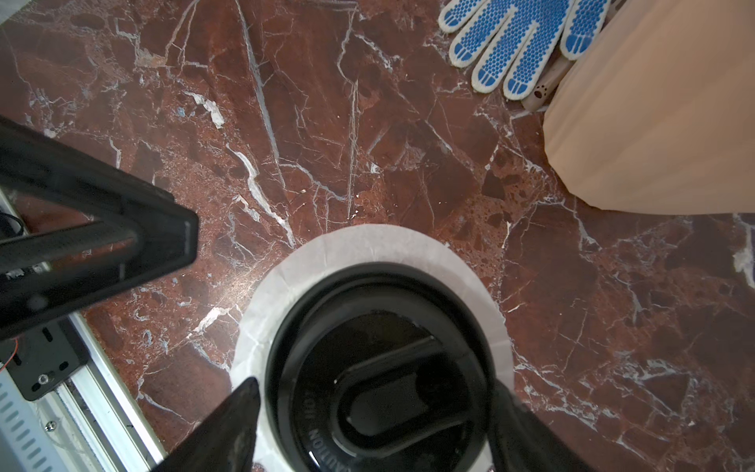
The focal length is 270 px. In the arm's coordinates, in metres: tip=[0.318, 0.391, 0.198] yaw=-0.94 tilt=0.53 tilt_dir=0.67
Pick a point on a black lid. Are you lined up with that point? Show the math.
Black lid: at (378, 380)
Spot straight below the gripper: (370, 388)
Gap right in the picture: about 0.002 m
Gap up in the picture: about 0.005 m
Picture right, in the arm's axes = (cos(yaw), sin(yaw)) = (cos(-0.94), sin(-0.94)) = (0.590, -0.808)
Picture up, in the arm's axes = (-sin(yaw), cos(yaw)) = (0.808, 0.590)
Move = gap right * picture right + gap up * picture up = 0.002 * (0.590, -0.808) + 0.005 * (0.808, 0.590) = (0.005, 0.001) m
Goal = tip + move = (0.318, 0.391) + (0.005, 0.001) = (0.323, 0.392) m
Distance to move = sqrt(0.005^2 + 0.001^2) = 0.005 m
Lined up (within 0.02 m)? 0.005 < 0.02, so yes
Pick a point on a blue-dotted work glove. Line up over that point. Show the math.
Blue-dotted work glove: at (520, 26)
Spot straight below the gripper: (370, 388)
Gap right in the picture: about 0.153 m
Gap up in the picture: about 0.274 m
Picture right, in the arm's axes = (cos(yaw), sin(yaw)) = (cos(-0.94), sin(-0.94)) = (0.590, -0.808)
Picture up, in the arm's axes = (-sin(yaw), cos(yaw)) = (0.808, 0.590)
Move = gap right * picture right + gap up * picture up = 0.153 * (0.590, -0.808) + 0.274 * (0.808, 0.590) = (0.312, 0.038) m
Goal = tip + move = (0.318, 0.391) + (0.312, 0.038) = (0.630, 0.429) m
Distance to move = sqrt(0.312^2 + 0.038^2) = 0.314 m
Lined up already (within 0.02 m)? 0.314 >= 0.02, so no
